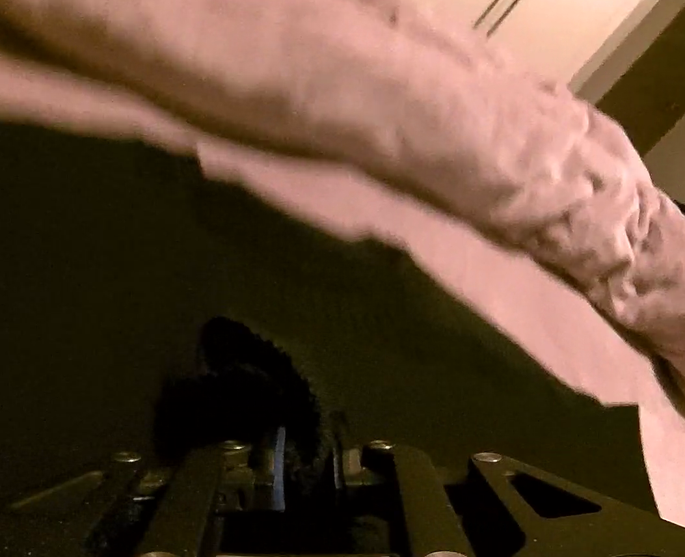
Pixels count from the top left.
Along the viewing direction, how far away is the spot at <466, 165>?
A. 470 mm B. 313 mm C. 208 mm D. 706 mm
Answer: A.
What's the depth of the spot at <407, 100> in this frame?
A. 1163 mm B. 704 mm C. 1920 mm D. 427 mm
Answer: D.
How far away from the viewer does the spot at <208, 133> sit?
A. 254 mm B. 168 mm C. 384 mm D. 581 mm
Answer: C.
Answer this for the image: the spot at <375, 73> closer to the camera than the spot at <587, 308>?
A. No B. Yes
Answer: B.
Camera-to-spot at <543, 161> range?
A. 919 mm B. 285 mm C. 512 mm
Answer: C.
